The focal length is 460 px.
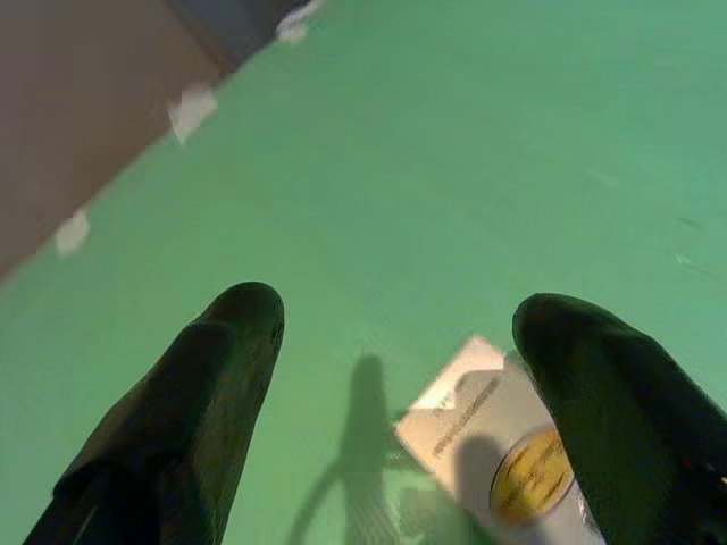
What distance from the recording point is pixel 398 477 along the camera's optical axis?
173mm

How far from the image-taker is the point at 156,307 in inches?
11.48

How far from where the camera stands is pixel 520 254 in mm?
193

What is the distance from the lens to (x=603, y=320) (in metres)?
0.081

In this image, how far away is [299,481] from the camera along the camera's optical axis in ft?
0.623

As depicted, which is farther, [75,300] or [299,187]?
[75,300]

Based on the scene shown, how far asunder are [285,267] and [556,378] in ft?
0.611

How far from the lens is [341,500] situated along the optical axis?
178mm

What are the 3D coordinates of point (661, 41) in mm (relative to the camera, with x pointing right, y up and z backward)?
(139, 113, -214)

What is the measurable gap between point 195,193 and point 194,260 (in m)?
0.068

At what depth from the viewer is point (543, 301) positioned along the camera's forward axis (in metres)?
0.098

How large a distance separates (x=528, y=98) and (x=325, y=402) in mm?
182

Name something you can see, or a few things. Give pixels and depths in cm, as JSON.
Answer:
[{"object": "yellow disc", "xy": [532, 478], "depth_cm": 15.0}]

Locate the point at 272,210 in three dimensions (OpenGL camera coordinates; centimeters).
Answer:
(-6.0, 4.2, -28.4)

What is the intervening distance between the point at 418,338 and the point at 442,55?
0.189m

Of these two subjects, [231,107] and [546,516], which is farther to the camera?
[231,107]

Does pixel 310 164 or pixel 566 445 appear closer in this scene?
pixel 566 445

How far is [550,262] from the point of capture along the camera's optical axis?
0.186 m
